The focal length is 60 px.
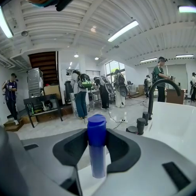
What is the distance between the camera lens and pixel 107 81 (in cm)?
215.4

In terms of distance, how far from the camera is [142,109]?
180.1 centimetres

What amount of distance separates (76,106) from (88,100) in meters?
0.824

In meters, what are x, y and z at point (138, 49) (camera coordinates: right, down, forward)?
(2.267, -2.693, 2.430)

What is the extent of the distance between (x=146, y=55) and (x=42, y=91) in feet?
18.935

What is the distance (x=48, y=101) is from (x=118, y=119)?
106.37 inches

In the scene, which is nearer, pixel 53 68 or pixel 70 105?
pixel 70 105

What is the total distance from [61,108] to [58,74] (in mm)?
1360

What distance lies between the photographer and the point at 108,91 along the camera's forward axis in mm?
1991

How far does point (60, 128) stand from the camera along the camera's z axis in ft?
4.153

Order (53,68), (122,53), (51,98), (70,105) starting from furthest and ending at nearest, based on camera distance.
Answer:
1. (122,53)
2. (53,68)
3. (70,105)
4. (51,98)

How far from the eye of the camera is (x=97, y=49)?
8.421 feet

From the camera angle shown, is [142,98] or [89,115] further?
[142,98]

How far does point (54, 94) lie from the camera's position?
1.471m

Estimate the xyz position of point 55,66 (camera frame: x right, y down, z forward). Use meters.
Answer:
(-2.258, -1.706, 2.530)

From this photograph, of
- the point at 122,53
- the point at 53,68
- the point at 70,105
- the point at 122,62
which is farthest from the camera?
the point at 122,62

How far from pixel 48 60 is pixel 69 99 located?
2.207 meters

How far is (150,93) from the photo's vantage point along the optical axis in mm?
334

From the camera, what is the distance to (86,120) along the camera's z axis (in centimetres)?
165.0

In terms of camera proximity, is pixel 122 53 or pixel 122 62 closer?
pixel 122 53

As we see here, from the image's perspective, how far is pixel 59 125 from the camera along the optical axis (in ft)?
4.558

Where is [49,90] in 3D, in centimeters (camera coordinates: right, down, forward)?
(-166.3, -26.1, 172.6)

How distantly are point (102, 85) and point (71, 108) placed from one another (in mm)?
1510
